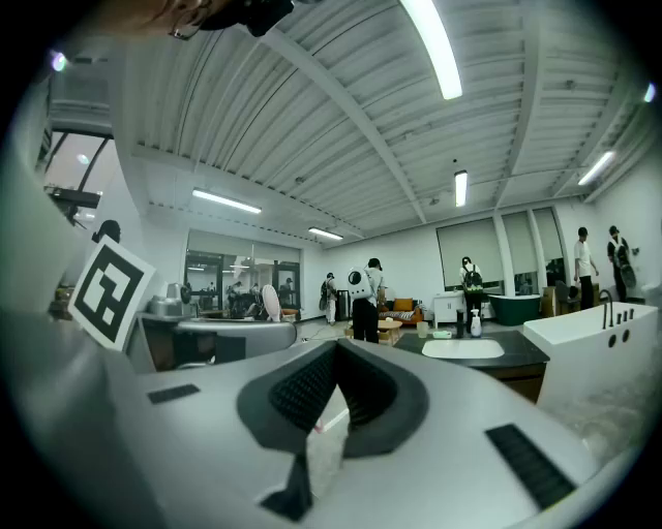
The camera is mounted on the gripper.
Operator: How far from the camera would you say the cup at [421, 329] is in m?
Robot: 0.96
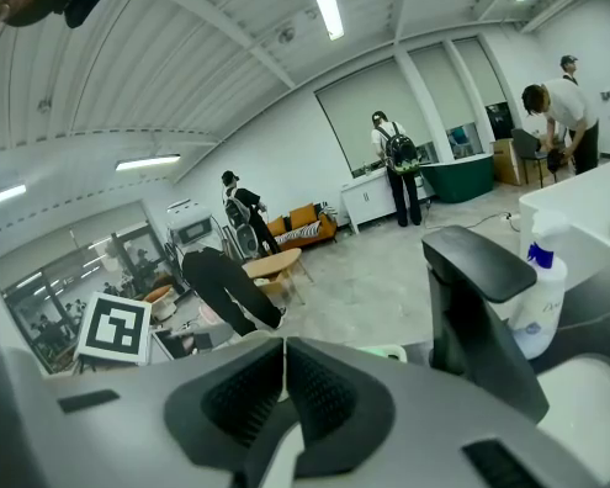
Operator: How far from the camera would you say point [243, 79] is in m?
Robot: 2.13
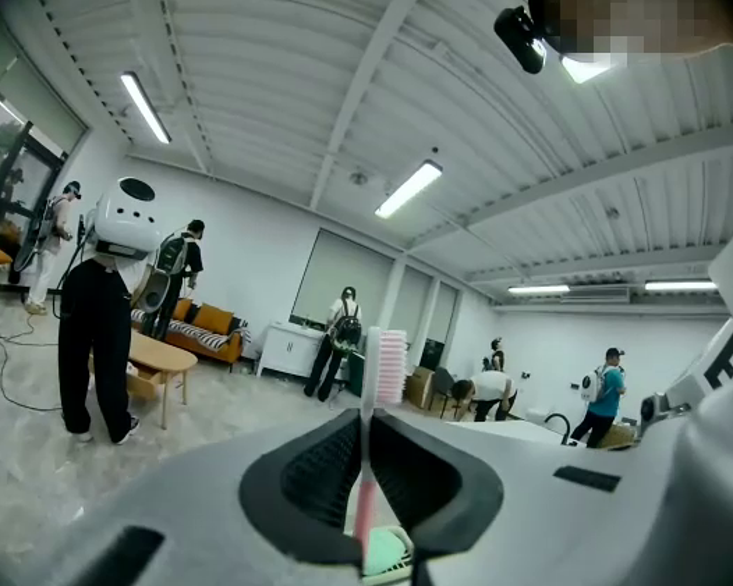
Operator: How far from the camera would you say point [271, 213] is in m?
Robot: 3.36
